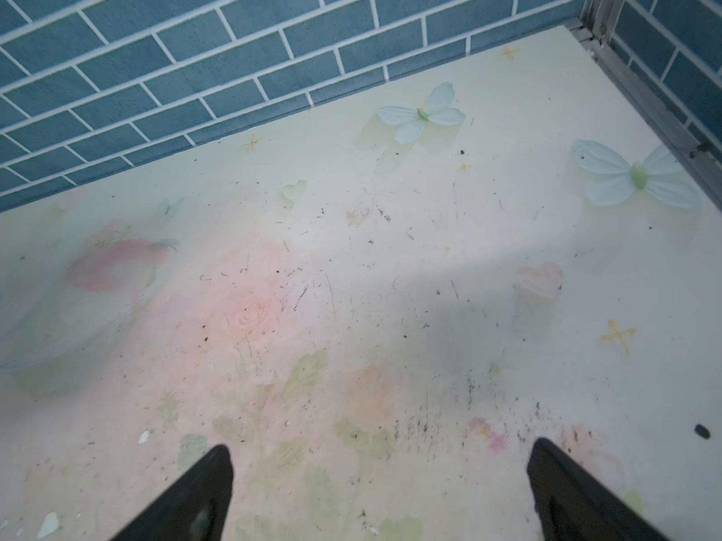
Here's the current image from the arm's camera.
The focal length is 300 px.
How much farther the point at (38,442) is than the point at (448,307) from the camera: 5.3 cm.
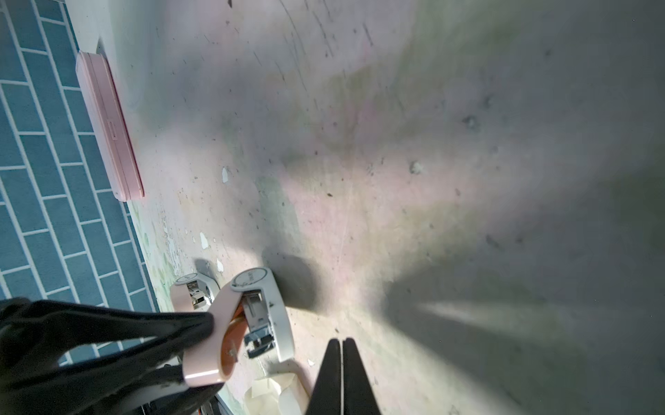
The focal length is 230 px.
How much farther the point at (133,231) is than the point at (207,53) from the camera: 45.7 cm.
